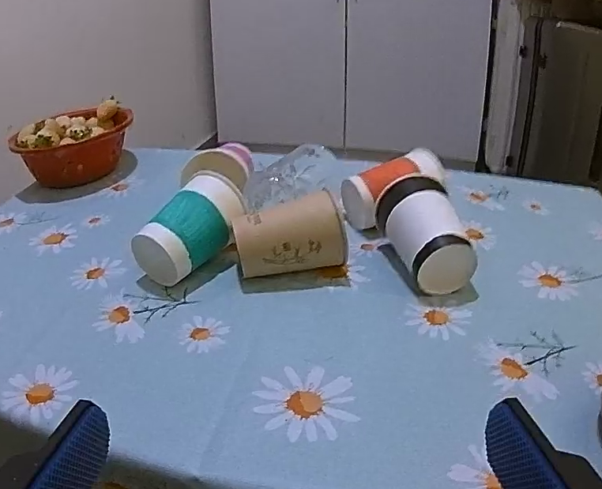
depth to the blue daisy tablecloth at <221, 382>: 12.3 inches
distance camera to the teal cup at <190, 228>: 15.7 inches
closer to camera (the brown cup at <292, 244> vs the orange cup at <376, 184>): the brown cup
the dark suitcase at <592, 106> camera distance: 41.5 inches
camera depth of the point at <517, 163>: 53.0 inches
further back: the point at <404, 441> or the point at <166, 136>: the point at <166, 136>
